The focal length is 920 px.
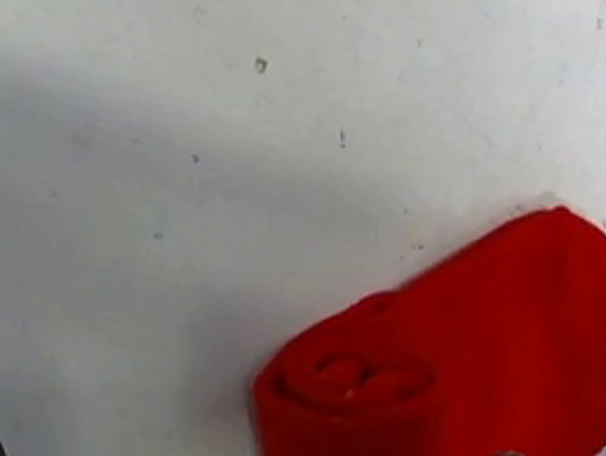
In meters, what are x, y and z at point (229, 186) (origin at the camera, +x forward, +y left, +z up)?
(0.193, 0.015, 0.008)

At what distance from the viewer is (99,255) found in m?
0.18

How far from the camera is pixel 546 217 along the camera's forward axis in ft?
0.78

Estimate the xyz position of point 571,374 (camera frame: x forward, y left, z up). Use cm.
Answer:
(25.5, -7.5, -4.1)

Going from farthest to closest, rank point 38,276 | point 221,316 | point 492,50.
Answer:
1. point 492,50
2. point 221,316
3. point 38,276

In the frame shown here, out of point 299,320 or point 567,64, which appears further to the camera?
point 567,64

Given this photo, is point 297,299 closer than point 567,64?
Yes

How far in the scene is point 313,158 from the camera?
0.665 ft

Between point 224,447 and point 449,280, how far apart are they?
0.07 metres

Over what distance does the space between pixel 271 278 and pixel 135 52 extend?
0.185 ft

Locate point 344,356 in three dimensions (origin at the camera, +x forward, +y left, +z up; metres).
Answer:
(0.202, -0.009, -0.028)

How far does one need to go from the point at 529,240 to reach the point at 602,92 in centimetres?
4.4

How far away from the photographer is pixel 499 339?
0.772ft

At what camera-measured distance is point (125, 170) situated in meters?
0.18

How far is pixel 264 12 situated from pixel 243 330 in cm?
6.6

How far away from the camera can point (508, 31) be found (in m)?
0.22

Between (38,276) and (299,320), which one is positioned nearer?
(38,276)

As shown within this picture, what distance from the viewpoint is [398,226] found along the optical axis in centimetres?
21.9

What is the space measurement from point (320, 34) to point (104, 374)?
0.273 ft

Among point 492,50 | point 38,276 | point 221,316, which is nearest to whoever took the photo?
point 38,276

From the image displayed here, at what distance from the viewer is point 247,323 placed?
0.20 metres

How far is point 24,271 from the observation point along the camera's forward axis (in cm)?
17.3

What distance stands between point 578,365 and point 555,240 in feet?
0.13
